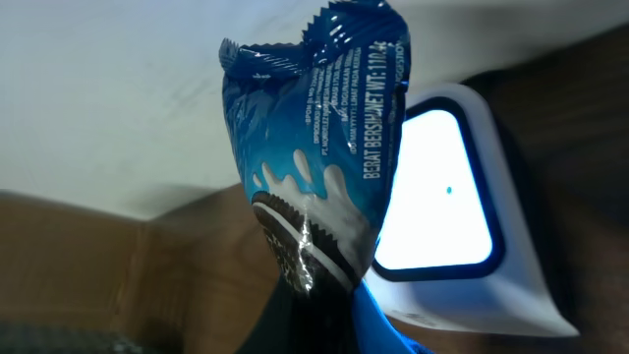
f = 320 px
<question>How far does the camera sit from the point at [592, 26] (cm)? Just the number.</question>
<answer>18.0</answer>
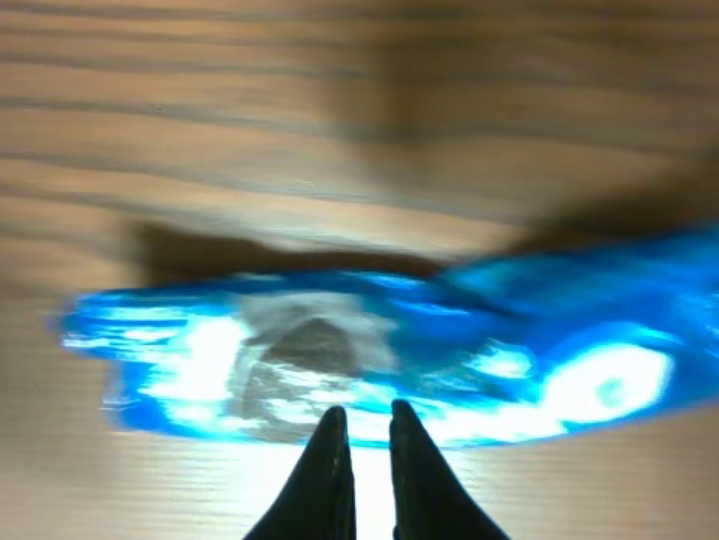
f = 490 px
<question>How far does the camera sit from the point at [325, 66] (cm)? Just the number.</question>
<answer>13.5</answer>
